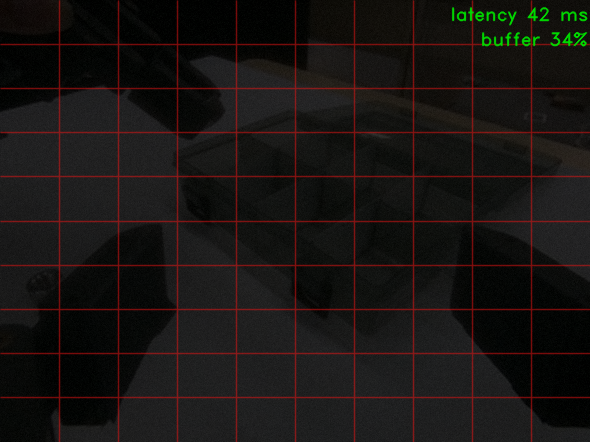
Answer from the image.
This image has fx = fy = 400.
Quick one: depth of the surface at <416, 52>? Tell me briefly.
It's roughly 169.7 centimetres from the lens.
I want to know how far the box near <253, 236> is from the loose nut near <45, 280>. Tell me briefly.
I'd say 13.1 centimetres.
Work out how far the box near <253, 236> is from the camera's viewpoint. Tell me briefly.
Close to 26.2 centimetres.
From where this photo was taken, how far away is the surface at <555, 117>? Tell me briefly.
The depth is 210.3 centimetres.
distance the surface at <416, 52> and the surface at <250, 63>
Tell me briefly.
roughly 123.0 centimetres
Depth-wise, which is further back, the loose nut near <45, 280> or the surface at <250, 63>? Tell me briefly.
The surface at <250, 63>, I'd say.
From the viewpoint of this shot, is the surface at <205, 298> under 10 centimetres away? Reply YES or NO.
NO
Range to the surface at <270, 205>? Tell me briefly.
Estimated at 26.0 centimetres.
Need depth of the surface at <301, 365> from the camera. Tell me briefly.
20.7 centimetres from the camera.
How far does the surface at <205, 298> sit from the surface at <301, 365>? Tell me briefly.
It's about 7.3 centimetres.
